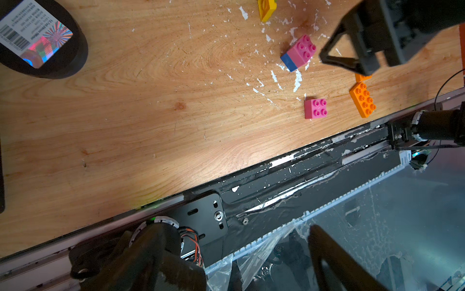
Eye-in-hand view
Shift the hand to face the single pink brick: how much over and up or down? Use inches. Number only. Count left and up as positive. Answer: (-6, +0)
In the approach direction, what's the distance between the fingertips and the single pink brick? Use inches. Number only. Answer: 9
